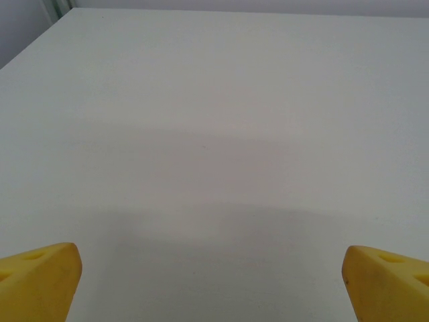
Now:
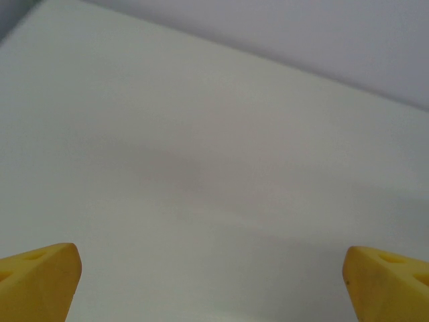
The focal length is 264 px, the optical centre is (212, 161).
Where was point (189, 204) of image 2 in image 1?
hidden
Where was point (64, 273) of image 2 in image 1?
on the gripper
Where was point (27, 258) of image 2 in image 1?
on the gripper
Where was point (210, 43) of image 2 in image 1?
[290, 30]
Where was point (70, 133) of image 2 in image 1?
[106, 184]
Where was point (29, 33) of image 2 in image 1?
[52, 65]
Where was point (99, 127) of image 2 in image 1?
[155, 166]
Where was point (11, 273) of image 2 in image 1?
on the gripper
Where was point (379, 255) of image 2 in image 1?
on the gripper
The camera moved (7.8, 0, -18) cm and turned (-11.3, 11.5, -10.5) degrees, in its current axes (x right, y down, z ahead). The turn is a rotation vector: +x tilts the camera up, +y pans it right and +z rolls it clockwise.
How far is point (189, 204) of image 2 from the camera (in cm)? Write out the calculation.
Match in image 1: hidden, so can't triangulate
Depth ≈ 34.7 cm
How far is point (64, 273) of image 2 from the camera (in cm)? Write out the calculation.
Match in image 1: it moves with the camera, so can't triangulate
Depth ≈ 8.4 cm
